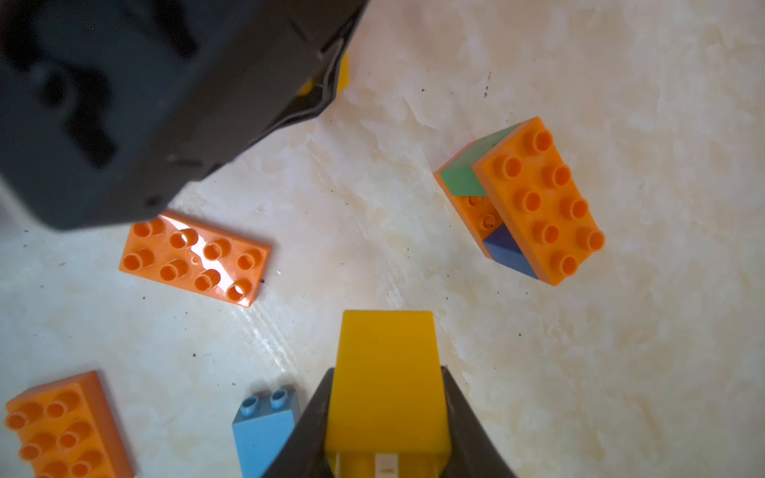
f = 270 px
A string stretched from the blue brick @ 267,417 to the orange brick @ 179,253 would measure 94 millimeters.
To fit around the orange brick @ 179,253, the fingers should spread 33 millimeters.
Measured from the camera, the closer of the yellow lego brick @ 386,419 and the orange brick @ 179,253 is the yellow lego brick.
